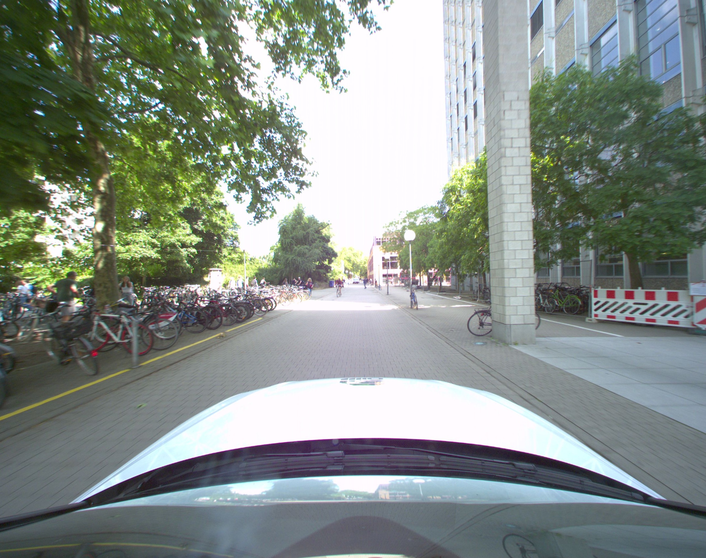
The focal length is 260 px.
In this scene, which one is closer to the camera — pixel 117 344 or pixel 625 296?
pixel 117 344

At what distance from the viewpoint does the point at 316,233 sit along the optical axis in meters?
44.0

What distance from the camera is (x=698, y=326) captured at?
298 inches

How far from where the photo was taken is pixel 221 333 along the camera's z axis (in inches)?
301

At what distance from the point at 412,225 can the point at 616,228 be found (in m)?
36.7

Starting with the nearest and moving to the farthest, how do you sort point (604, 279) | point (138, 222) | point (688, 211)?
point (688, 211), point (138, 222), point (604, 279)

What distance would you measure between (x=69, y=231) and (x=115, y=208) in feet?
18.3

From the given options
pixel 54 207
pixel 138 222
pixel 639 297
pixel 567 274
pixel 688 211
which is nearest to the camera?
pixel 54 207

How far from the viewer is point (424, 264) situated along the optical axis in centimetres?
2894

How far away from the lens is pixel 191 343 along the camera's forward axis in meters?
6.44

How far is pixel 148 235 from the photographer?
19.4m

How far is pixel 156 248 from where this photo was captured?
1924 cm

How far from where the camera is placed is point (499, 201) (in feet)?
19.4

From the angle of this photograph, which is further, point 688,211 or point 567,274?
point 567,274

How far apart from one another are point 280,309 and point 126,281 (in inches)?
715

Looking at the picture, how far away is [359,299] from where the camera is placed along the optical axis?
20.7 metres

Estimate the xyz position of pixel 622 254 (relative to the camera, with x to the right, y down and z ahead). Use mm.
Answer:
(7621, -661, 7619)

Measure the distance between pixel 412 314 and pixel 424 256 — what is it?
1693 cm

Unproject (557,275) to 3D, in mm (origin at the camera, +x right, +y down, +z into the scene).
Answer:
(14586, -177, 19354)

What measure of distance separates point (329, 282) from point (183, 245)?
3082 centimetres

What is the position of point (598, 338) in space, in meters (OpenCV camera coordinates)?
(5.61, 1.41, 6.15)

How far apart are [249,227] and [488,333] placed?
8609 mm

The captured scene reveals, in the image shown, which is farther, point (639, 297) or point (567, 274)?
point (567, 274)
